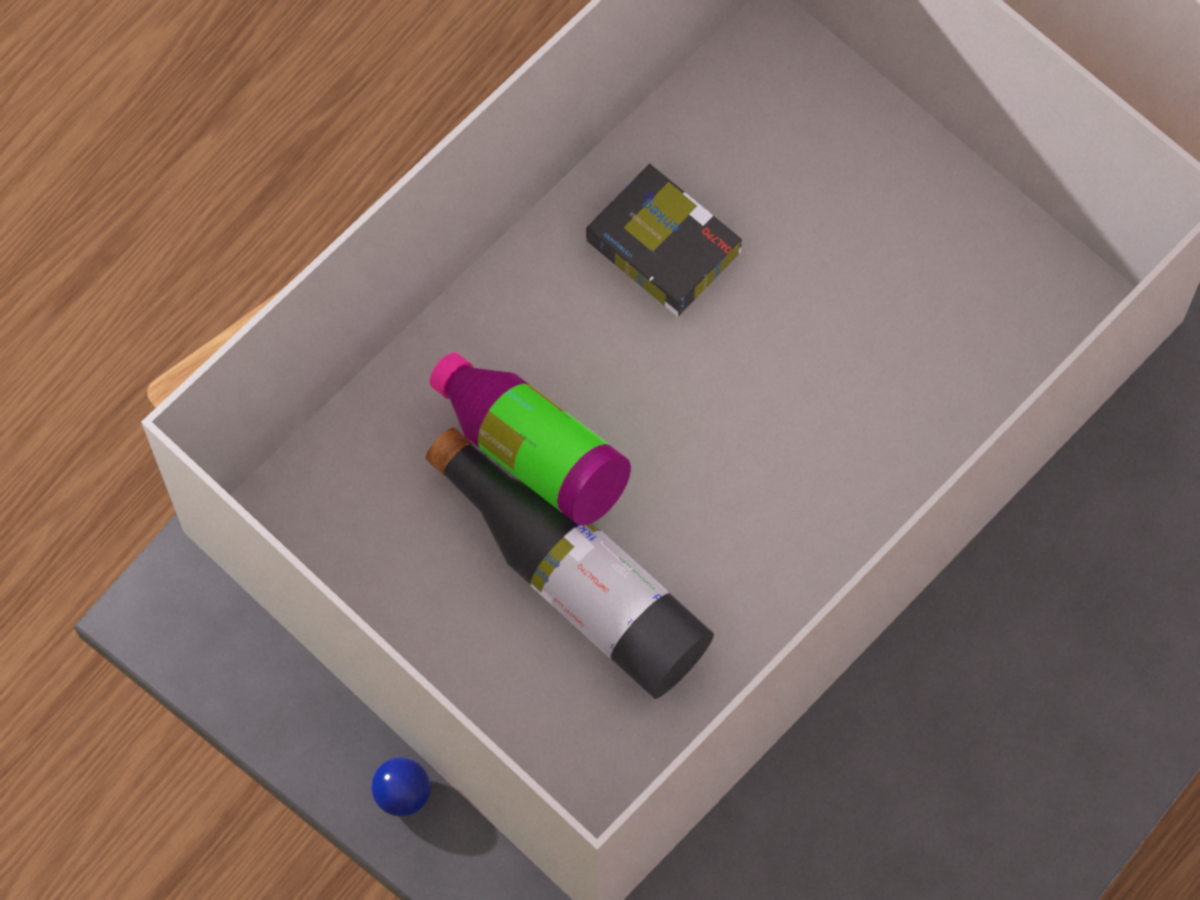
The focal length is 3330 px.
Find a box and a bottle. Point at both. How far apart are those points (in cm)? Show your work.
Box: pixel (663, 240), depth ~ 236.2 cm
Bottle: pixel (534, 438), depth ~ 224.0 cm
Offset in the image plane ~ 16.6 cm
Depth offset = 236.2 - 224.0 = 12.2 cm
Distance = sqrt(offset in the image plane**2 + depth offset**2) = sqrt(16.6**2 + 12.2**2) = 20.6 cm
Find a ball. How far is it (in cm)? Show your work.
Position in the image: (401, 786)
Opposite edges: (380, 766), (421, 807)
Size in pixels = sqrt((421 - 380)**2 + (807 - 766)**2) = 58 px
Actual size ~ 3.9 cm
Distance = focal length * actual size / size in pixels = 3330 * 3.9 / 58 = 223.9 cm
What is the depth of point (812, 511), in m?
2.319
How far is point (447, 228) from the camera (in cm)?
229.1
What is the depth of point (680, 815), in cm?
217.0
